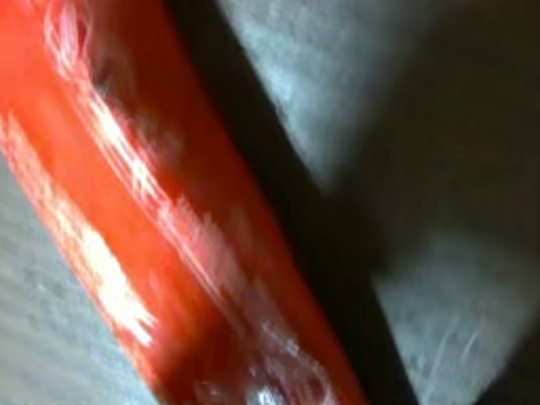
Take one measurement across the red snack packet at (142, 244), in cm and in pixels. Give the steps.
Real size ≈ 2.6 cm
Endpoints: (79, 278), (253, 186)
Apparent size = √((253 - 79)² + (278 - 186)²) = 197 px
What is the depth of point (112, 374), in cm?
10.8
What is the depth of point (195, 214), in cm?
8.1
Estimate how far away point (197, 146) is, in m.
0.080
